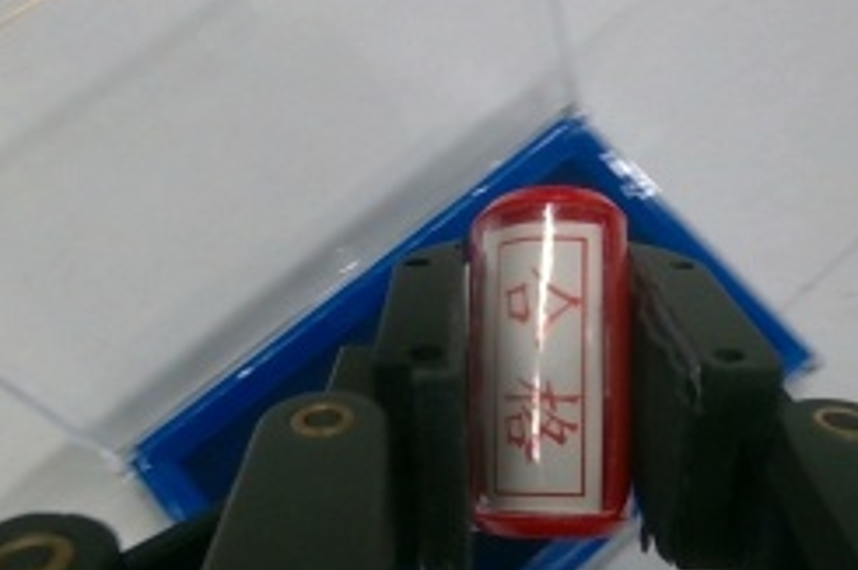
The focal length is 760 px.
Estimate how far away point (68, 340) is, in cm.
18.6
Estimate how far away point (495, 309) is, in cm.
10.5
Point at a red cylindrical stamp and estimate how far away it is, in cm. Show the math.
Location: (548, 250)
Endpoints: (549, 187), (549, 536)
Span in pixels = 536 - 187 = 349 px
Real span ~ 4.8 cm
Depth = focal length * real span / span in pixels = 760 * 4.8 / 349 = 10.5 cm
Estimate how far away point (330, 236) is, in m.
0.194
